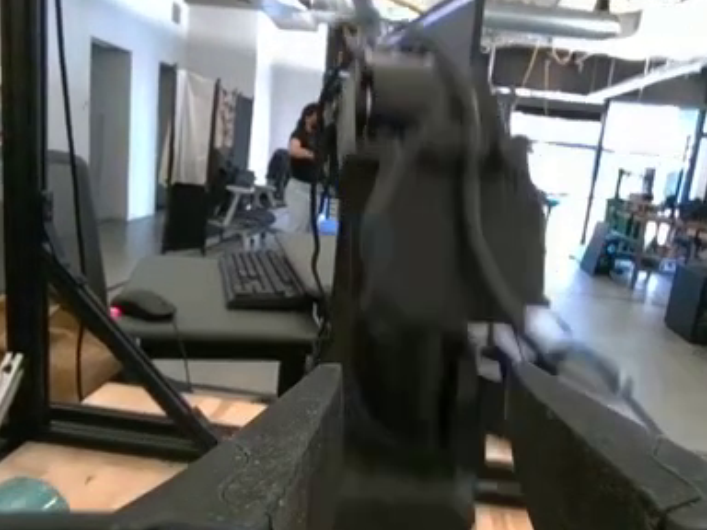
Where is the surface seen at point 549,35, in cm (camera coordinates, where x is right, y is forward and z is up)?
(180.4, 547.3, 210.1)

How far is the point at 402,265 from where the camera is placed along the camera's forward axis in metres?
0.195

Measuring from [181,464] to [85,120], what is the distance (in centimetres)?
514.4

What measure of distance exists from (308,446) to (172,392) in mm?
662

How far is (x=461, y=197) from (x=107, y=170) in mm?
5667

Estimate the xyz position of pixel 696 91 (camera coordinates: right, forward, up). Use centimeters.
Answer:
(313.6, 536.4, 158.7)

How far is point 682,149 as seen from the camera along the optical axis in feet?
17.726

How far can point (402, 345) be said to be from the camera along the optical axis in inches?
7.80

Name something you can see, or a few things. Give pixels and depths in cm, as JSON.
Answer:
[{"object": "keyboard", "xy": [266, 276], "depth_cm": 126.9}]

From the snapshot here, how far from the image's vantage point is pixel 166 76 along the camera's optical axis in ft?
18.862

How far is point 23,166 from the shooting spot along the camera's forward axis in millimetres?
639

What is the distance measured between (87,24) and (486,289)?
5856 millimetres

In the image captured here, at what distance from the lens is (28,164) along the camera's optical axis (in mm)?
639

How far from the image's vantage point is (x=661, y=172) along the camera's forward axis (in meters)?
5.454

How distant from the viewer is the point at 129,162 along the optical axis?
5.517m

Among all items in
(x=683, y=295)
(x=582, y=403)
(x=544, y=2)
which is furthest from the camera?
(x=544, y=2)

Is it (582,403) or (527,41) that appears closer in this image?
(582,403)

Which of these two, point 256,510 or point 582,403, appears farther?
point 582,403
